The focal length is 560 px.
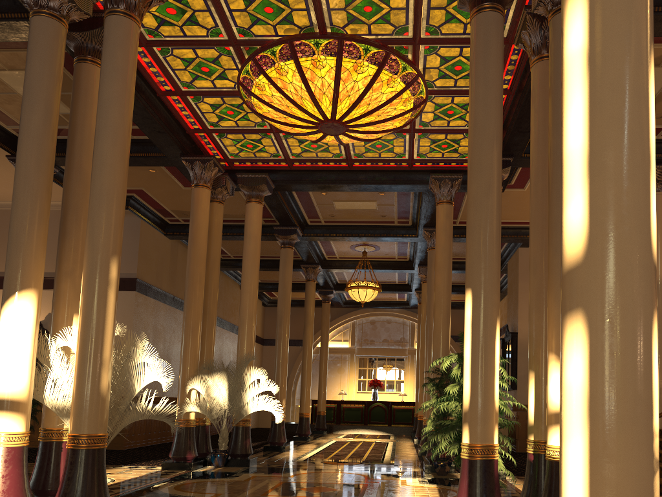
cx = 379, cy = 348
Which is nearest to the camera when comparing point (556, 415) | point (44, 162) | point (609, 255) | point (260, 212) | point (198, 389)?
point (609, 255)

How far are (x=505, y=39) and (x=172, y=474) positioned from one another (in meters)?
8.34

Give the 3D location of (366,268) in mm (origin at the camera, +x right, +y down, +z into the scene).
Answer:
(-330, -2791, 19502)

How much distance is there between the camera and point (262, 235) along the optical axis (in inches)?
624

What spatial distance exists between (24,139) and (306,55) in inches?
145

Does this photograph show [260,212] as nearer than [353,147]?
No

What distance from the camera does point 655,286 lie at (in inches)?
82.6

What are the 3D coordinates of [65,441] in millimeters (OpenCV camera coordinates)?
(-3548, 1061, 6468)

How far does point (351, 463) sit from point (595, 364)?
10392mm

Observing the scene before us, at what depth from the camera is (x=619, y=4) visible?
2.14 metres

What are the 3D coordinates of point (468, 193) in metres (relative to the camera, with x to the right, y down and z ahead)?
(0.93, -1.58, 5.73)

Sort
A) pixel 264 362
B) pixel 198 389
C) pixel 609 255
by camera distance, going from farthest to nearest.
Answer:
pixel 264 362 → pixel 198 389 → pixel 609 255

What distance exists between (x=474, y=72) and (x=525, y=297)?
11.1 m

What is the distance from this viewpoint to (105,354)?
18.7 ft

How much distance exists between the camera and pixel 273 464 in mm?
11374

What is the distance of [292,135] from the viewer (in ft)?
31.1

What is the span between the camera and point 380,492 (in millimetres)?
8128

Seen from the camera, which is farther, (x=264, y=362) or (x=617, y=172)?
(x=264, y=362)

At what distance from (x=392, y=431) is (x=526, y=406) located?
8.31 meters

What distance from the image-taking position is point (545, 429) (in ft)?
20.2

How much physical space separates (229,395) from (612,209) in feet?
31.7

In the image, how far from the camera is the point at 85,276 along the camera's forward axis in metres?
5.72

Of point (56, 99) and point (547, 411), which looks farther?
point (56, 99)
